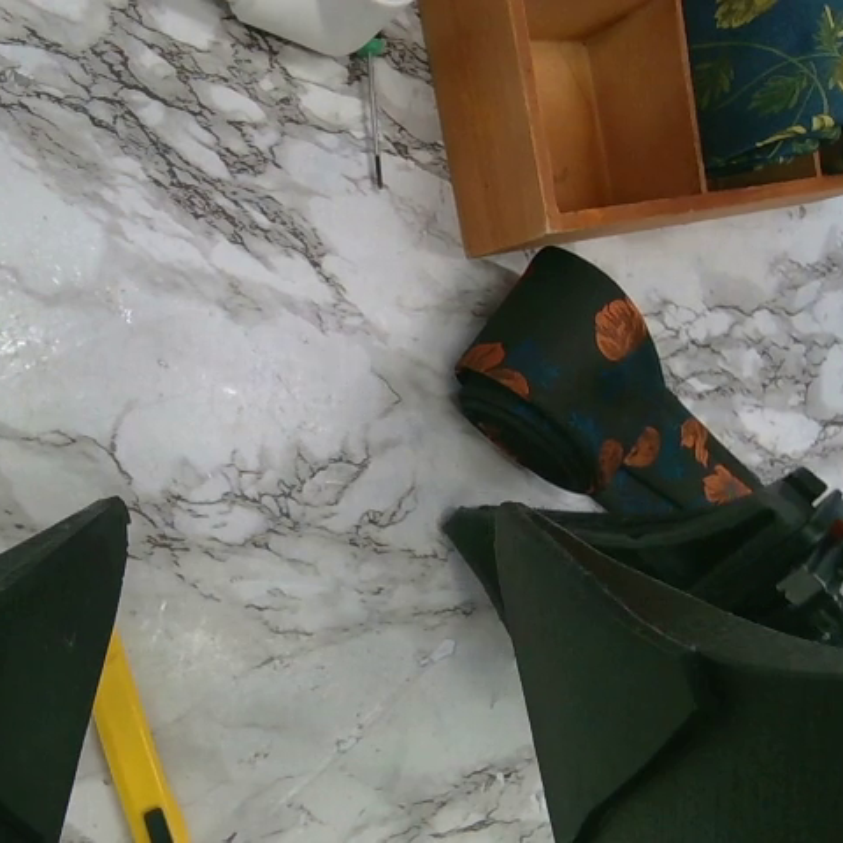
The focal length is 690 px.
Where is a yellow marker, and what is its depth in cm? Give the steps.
Pixel: (150, 806)
Edge pixels: (104, 753), (150, 737)
Span in pixels = √((150 - 104)² + (753 - 737)²) = 49 px
Actual span ≈ 1.5 cm
Depth = focal length × actual span / span in pixels = 690 × 1.5 / 49 = 21.1 cm
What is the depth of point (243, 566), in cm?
24.4
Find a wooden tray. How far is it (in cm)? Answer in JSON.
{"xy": [564, 95], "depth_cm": 30.3}
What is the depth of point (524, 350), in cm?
25.2
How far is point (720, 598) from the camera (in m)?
0.19
